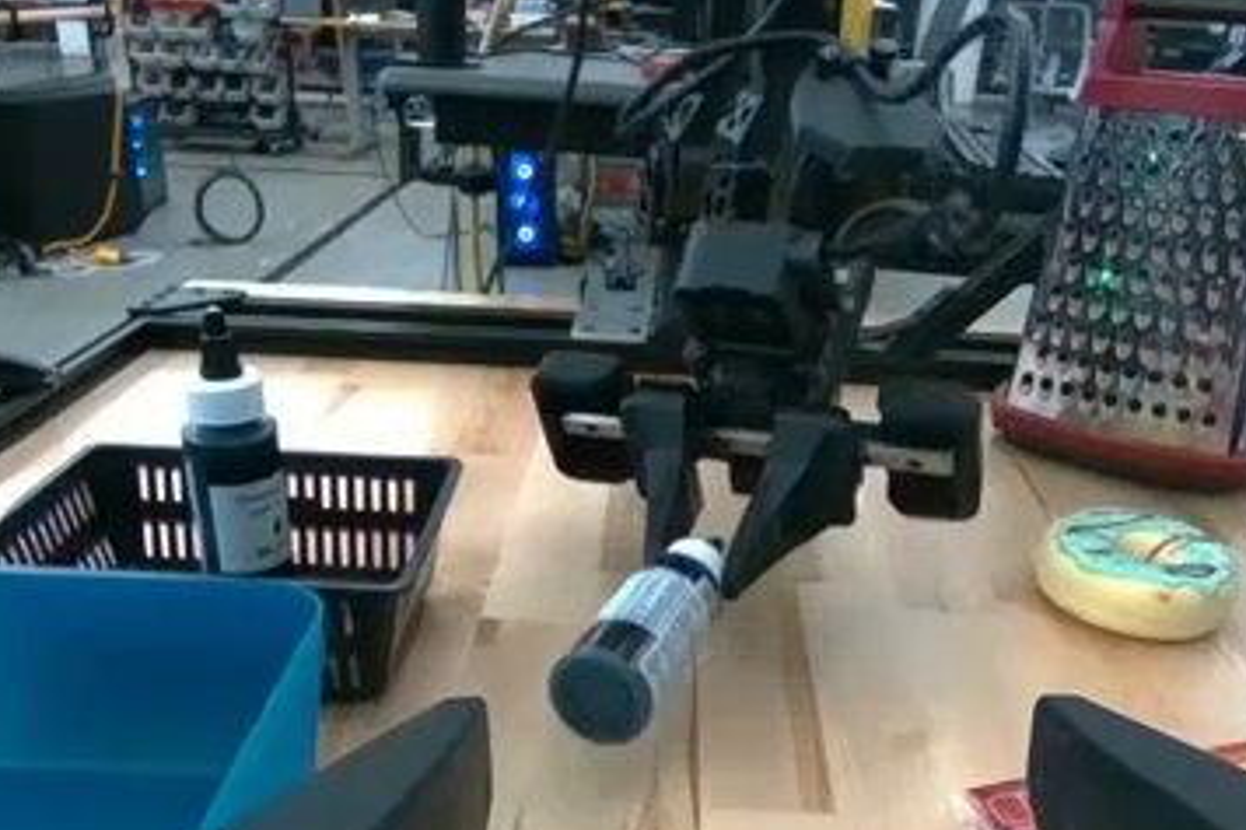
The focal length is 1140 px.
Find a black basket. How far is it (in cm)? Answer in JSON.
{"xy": [106, 516], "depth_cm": 45.8}
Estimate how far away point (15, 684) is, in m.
0.34
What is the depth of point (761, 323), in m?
0.45
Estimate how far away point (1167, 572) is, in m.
0.46
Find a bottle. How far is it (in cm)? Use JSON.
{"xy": [628, 663], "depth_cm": 35.1}
